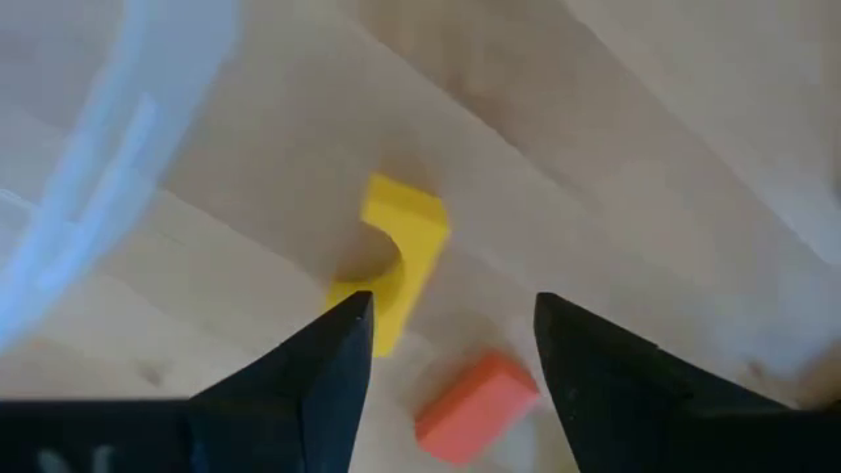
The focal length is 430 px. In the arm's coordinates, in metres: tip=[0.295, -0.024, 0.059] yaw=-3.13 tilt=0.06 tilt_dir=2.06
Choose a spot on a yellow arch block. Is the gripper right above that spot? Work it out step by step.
Yellow arch block: pixel (404, 212)
Where the gripper would land: (445, 237)
Gap right in the image ≈ -0.015 m
Gap up in the image ≈ 0.009 m
Image right, in the arm's axes = (cos(yaw), sin(yaw)) = (cos(-3.13), sin(-3.13)) = (-1.000, -0.012)
Image up, in the arm's axes = (-sin(yaw), cos(yaw)) = (0.012, -1.000)
Move = gap right × image right + gap up × image up = -0.015 × (-1.000, -0.012) + 0.009 × (0.012, -1.000) = (0.015, -0.009) m
Target = tip + move = (0.295, -0.024) + (0.015, -0.009) = (0.310, -0.033) m
Length of the move = √(0.015² + (-0.009)²) = 0.017 m
Lined up (within 0.02 m)? 0.017 < 0.02, so yes
